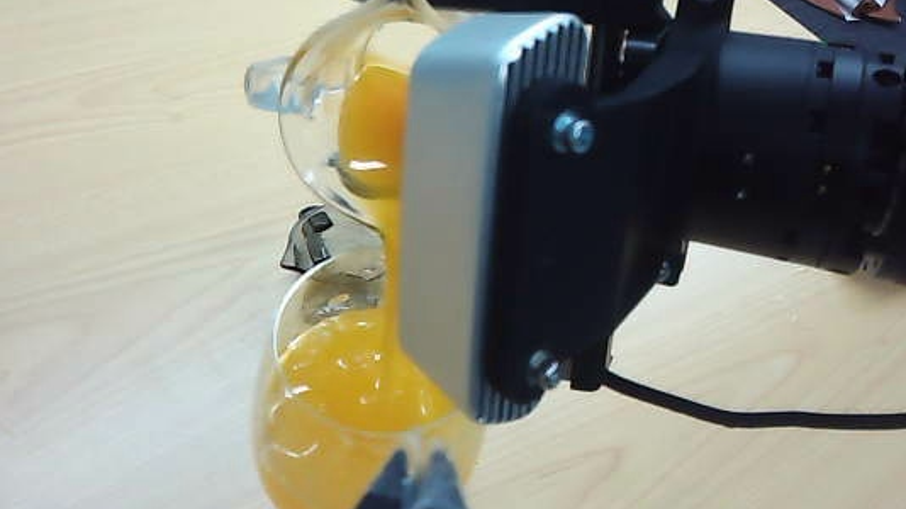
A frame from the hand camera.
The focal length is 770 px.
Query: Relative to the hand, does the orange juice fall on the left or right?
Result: Left.
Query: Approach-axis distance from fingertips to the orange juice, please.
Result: 11.0 centimeters.
